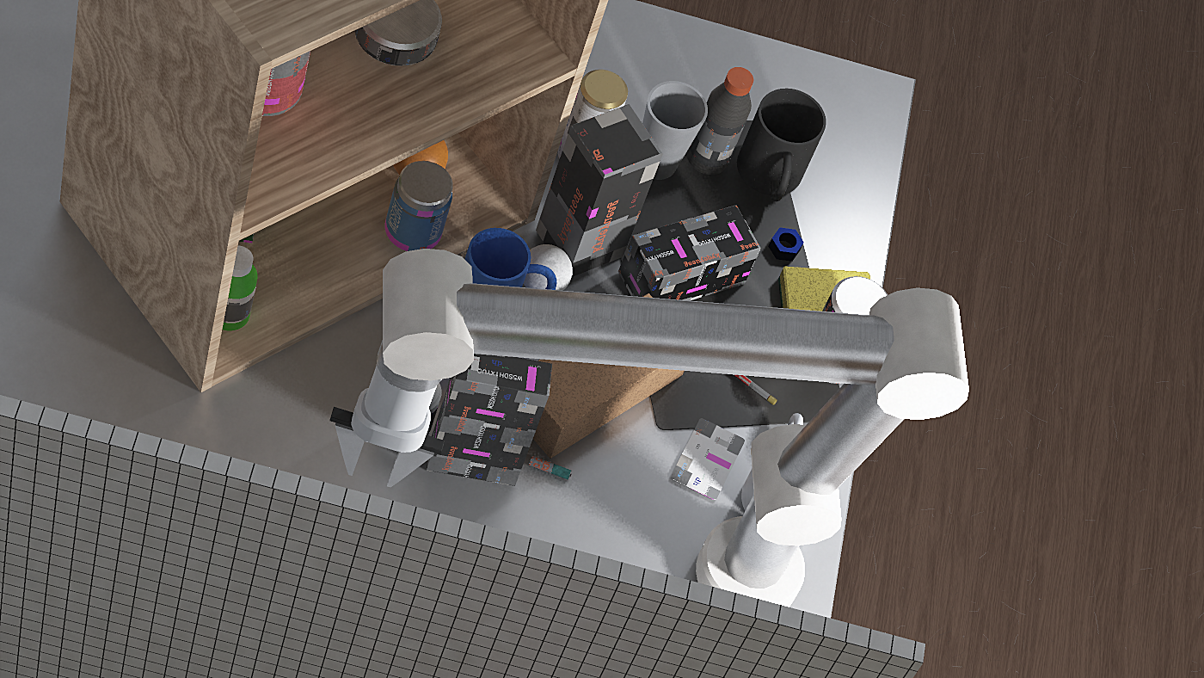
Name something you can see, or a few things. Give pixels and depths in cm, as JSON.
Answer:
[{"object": "battery", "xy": [549, 467], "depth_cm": 305.0}, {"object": "mug", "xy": [781, 142], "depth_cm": 322.8}]

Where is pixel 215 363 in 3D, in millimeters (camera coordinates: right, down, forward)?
(-396, 25, 2988)

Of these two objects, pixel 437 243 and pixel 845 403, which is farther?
pixel 437 243

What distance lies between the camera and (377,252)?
123.78 inches

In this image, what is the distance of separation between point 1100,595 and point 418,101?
151.5 centimetres

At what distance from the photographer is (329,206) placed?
3.163 m

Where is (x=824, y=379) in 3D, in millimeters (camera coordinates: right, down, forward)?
(203, 37, 2669)

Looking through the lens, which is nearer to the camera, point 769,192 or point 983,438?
point 769,192

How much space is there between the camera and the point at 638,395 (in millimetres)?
3103

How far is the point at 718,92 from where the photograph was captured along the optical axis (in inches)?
126.57

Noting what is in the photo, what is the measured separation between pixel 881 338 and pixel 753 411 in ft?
1.693

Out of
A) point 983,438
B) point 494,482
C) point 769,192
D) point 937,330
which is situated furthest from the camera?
point 983,438

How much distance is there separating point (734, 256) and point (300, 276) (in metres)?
0.469

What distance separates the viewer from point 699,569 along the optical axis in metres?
3.013

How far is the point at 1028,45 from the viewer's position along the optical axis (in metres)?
4.518

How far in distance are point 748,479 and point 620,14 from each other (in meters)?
0.640

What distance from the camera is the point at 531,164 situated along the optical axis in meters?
3.149

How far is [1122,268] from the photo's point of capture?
4324 millimetres
